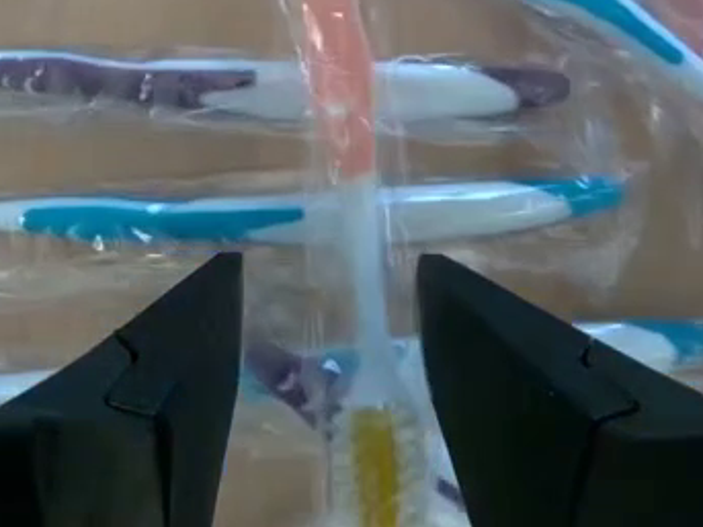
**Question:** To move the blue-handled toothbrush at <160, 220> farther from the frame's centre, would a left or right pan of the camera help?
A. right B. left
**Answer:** A

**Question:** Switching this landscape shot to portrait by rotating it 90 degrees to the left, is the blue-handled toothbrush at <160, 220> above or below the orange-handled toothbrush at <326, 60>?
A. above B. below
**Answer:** B

